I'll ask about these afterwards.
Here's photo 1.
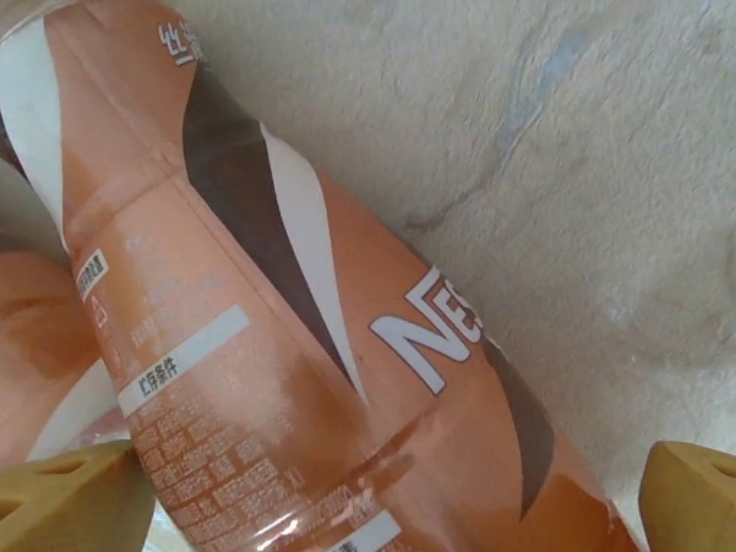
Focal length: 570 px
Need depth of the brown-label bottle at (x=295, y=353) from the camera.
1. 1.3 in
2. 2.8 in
2.
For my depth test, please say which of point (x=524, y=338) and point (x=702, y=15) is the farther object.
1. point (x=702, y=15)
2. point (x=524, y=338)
2.
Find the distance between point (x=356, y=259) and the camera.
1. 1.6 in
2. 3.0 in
2.
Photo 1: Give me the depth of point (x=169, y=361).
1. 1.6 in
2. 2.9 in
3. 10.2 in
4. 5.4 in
2.
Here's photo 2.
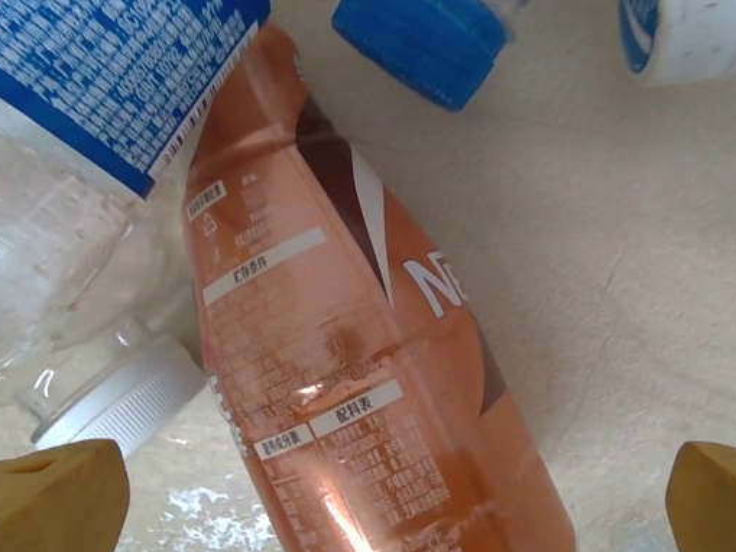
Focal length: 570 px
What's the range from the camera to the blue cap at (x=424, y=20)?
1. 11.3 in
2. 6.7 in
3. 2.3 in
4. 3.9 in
4.
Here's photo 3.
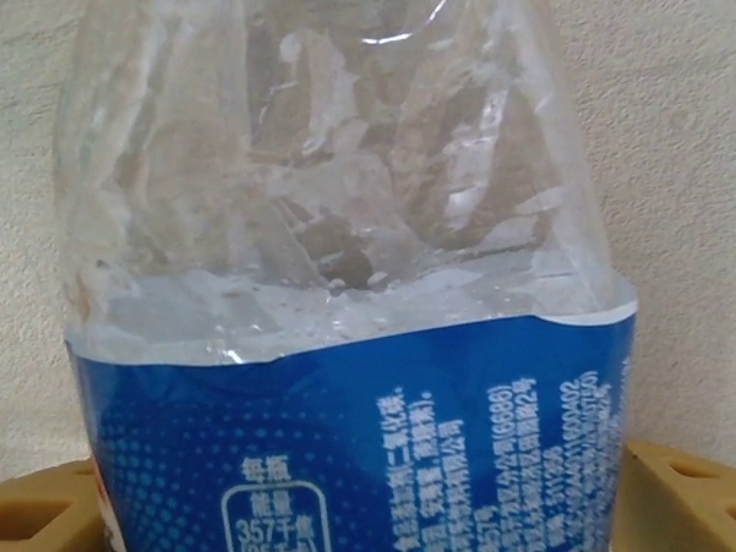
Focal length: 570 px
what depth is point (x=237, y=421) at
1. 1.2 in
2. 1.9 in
2.
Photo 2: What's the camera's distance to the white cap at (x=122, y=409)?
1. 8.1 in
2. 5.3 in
2.
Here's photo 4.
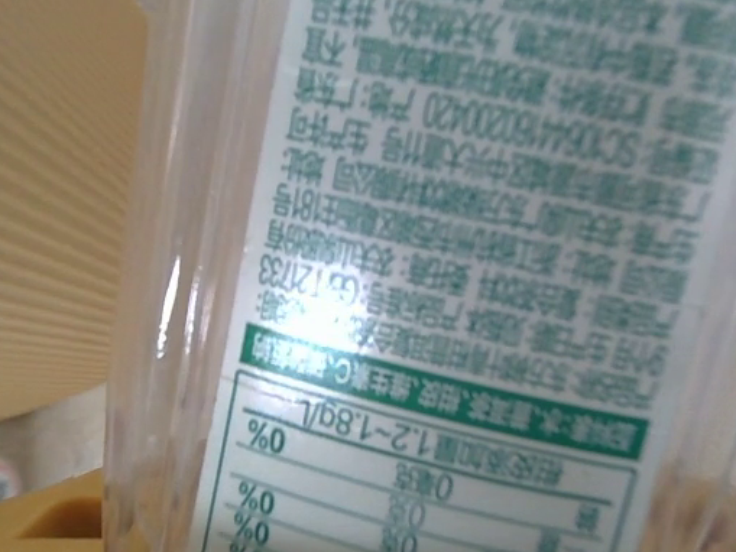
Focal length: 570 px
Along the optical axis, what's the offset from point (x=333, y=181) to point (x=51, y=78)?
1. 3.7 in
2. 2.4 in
1.
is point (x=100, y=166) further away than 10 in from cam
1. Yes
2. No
2.
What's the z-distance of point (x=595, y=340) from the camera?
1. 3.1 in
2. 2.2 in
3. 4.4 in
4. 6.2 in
2.
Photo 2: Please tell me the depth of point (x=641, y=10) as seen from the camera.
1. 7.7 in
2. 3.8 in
2.
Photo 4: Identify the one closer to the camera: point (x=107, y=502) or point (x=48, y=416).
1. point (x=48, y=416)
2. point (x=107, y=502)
2.
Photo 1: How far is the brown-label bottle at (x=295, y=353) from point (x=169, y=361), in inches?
0.7 in
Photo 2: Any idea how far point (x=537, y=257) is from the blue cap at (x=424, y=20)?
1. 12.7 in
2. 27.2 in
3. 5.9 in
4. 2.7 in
4.
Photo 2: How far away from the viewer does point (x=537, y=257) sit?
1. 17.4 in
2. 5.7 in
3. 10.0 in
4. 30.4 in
2.
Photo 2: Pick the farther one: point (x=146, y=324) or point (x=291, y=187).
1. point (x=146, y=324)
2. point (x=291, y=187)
1.
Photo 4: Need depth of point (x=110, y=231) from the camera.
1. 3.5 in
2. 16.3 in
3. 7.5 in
3.
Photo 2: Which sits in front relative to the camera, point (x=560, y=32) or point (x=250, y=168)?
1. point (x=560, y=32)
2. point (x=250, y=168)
2.
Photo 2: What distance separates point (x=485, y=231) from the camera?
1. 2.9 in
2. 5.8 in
2.
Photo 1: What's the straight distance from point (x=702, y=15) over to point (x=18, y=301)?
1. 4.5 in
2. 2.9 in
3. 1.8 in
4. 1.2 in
1.
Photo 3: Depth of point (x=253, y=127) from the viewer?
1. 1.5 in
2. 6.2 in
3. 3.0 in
3.
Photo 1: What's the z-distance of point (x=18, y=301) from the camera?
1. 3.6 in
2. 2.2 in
1.
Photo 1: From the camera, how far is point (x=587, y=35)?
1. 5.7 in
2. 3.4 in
2.
